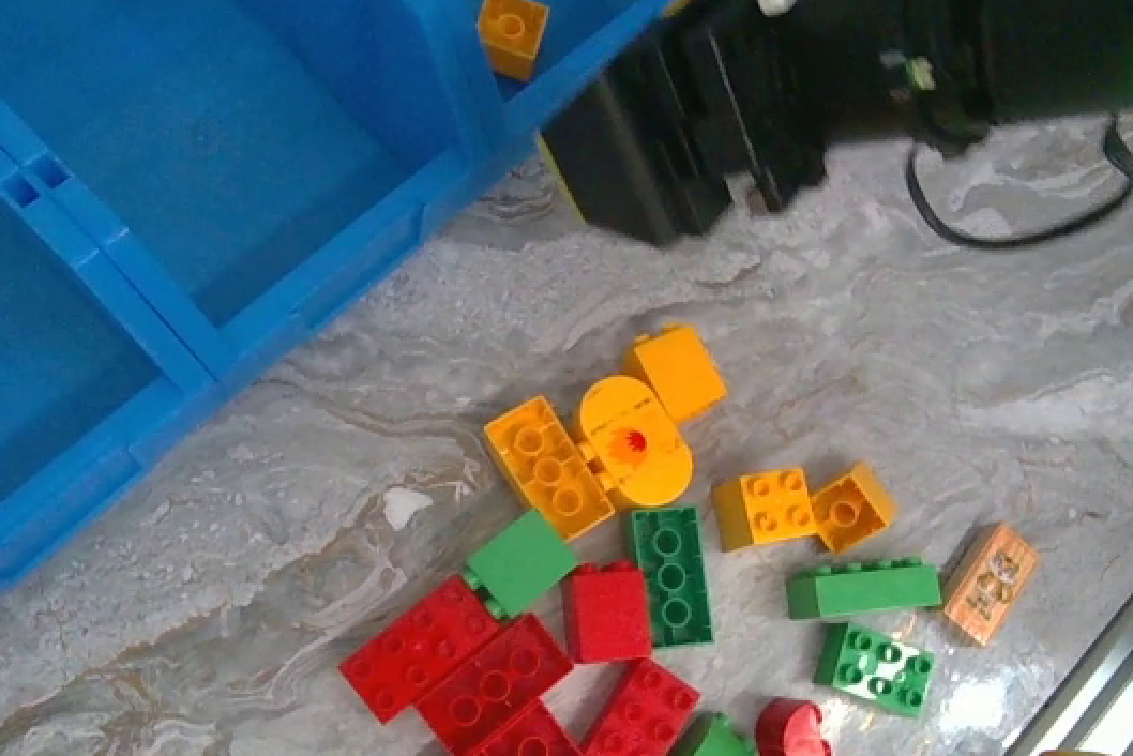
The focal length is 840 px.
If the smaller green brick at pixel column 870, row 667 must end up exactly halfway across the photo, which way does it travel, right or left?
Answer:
left
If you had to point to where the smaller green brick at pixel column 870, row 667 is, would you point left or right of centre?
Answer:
right
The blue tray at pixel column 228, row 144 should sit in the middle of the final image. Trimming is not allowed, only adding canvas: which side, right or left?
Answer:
left
